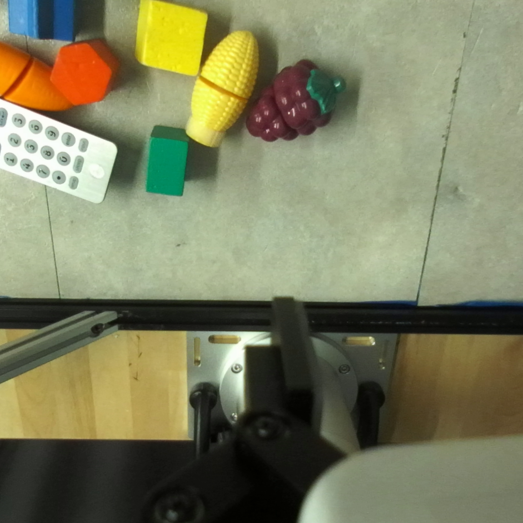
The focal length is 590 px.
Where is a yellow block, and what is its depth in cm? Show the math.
Position in the image: (172, 36)
Endpoints: (137, 31), (203, 43)
Size in the image = √((203 − 137)² + (43 − 31)²) = 67 px
Real size ≈ 4.5 cm
Depth = focal length × real size ÷ size in the image = 590 × 4.5 ÷ 67 = 39.6 cm
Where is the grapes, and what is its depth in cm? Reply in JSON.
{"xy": [294, 101], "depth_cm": 38.9}
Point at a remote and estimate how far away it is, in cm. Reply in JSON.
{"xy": [9, 135], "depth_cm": 42.0}
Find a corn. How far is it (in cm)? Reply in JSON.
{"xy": [227, 84], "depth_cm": 39.1}
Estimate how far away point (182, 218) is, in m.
0.476
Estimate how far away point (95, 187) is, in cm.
43.9
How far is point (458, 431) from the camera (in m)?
0.584
